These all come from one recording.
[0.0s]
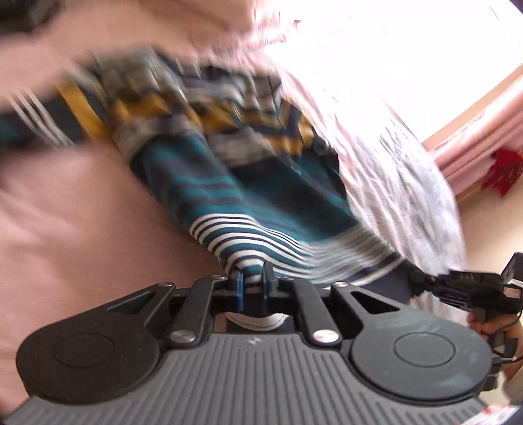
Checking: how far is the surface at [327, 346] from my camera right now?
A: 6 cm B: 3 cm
A
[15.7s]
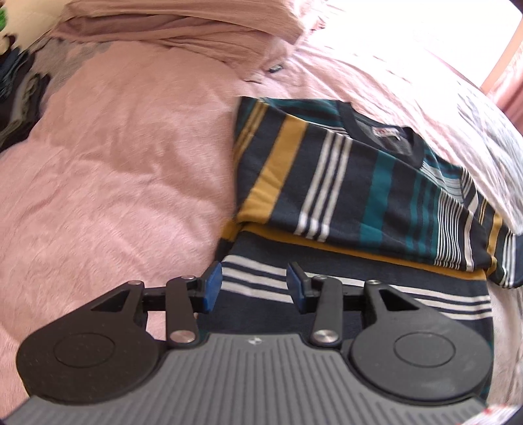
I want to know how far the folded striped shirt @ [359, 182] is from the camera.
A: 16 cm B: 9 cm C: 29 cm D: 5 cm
C
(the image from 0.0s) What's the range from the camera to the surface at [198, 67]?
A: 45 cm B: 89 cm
A
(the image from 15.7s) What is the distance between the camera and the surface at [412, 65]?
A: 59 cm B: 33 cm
A
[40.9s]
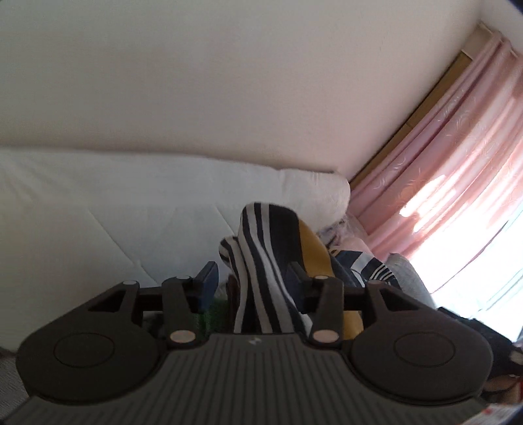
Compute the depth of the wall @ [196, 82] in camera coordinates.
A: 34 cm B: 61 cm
A
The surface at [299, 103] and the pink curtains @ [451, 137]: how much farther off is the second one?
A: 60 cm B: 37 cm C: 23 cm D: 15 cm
A
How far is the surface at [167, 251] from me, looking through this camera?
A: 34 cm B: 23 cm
A
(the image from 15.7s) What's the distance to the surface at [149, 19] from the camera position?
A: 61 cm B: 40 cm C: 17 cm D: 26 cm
B
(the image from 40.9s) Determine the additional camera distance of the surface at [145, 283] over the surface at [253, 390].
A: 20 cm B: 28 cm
B
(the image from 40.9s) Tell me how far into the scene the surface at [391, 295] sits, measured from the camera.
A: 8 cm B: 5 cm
A
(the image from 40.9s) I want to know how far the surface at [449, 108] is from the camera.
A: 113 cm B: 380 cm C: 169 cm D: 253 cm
A
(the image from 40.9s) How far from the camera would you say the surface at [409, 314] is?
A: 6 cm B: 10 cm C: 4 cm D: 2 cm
A
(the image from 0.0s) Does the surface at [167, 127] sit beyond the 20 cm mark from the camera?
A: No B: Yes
B
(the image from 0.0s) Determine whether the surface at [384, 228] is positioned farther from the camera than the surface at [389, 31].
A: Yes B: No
B
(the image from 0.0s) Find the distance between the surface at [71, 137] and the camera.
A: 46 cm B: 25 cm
B
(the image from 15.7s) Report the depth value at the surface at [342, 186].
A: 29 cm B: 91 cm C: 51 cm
A
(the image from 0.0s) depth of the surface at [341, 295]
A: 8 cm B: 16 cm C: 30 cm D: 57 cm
A
